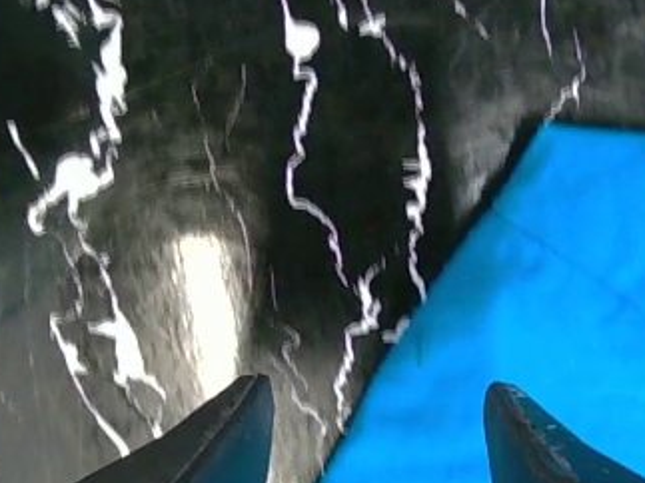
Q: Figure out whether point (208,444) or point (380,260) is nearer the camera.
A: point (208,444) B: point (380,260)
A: A
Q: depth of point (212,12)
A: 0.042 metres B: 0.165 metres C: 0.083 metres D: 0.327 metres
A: B
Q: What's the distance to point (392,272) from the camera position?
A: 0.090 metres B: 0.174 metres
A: B
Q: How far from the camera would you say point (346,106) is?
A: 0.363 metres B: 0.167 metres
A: B
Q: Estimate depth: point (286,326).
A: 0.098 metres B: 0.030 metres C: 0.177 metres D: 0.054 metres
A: C
